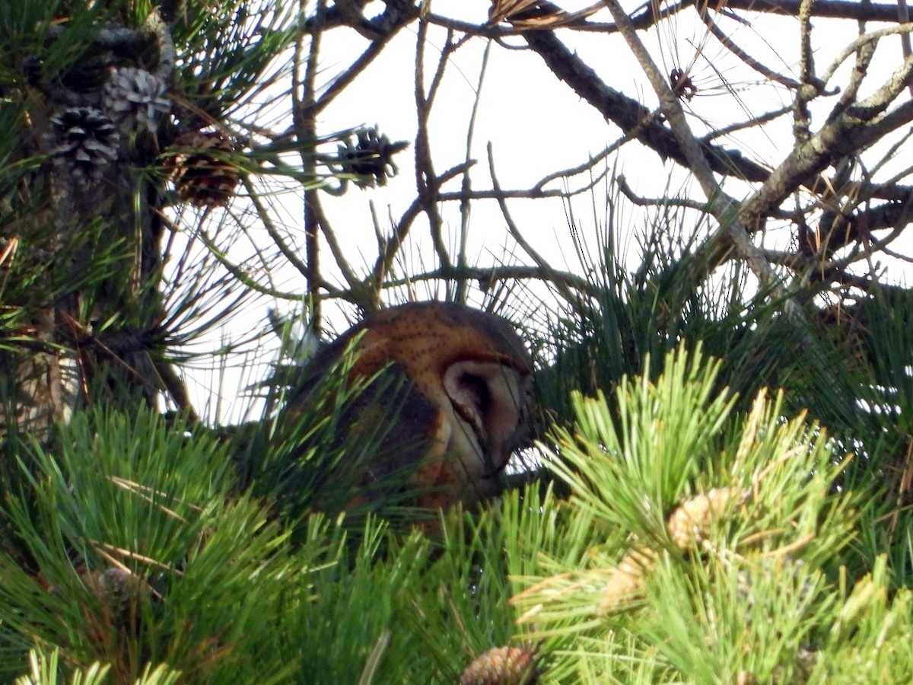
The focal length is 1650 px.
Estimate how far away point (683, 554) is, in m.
0.79
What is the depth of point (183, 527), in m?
0.84
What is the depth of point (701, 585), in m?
0.78
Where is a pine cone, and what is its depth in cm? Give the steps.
Pixel: (699, 515)
Edges: (671, 537), (734, 488)
Size in pixels = √((734 - 671)² + (537 - 488)²) = 80 px
True size ≈ 3.8 cm
Distance = focal length × true size / size in pixels = 1650 × 3.8 / 80 = 78.4 cm
